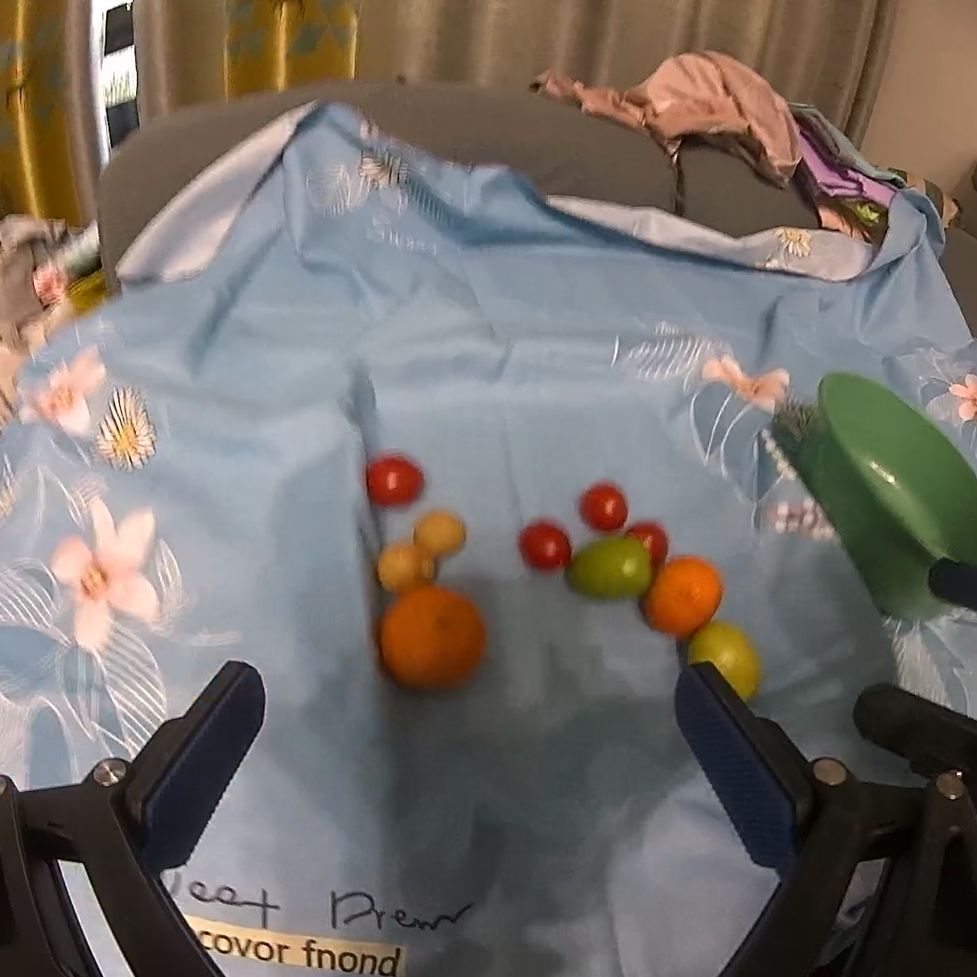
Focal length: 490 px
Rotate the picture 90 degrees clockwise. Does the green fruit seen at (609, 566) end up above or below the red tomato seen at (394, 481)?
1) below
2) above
1)
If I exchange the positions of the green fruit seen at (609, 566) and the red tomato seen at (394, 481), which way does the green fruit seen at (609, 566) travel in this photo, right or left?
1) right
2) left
2)
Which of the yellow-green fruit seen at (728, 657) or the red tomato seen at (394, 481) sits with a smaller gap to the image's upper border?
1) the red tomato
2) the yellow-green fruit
1)
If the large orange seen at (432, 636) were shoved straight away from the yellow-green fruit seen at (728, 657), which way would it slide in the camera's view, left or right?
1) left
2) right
1)
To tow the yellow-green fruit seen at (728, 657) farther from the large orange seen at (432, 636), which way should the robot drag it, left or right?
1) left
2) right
2)
